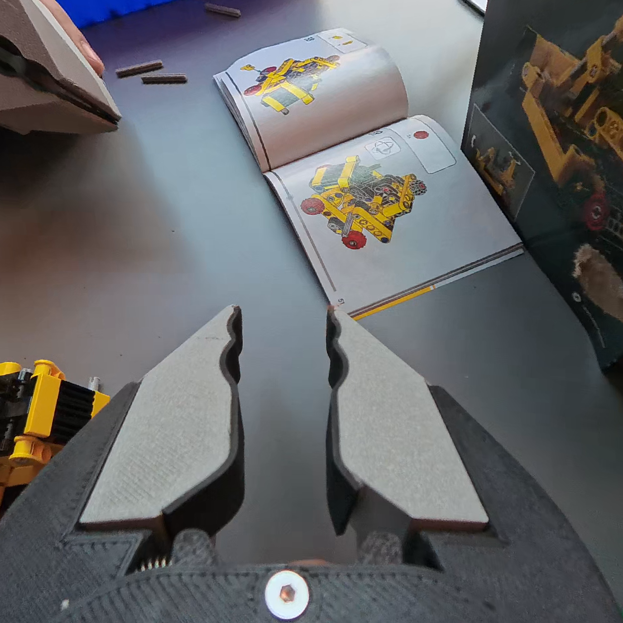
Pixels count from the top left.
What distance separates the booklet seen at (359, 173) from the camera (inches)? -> Approximately 8.4 in.
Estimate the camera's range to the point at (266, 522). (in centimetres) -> Approximately 14.0 cm.
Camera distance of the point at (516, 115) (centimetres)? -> Approximately 17.0 cm.
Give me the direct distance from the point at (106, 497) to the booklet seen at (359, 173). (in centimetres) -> Approximately 19.8 cm.
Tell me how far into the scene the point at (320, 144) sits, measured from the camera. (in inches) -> Approximately 9.6 in.
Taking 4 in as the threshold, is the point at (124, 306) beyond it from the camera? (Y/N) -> Y.
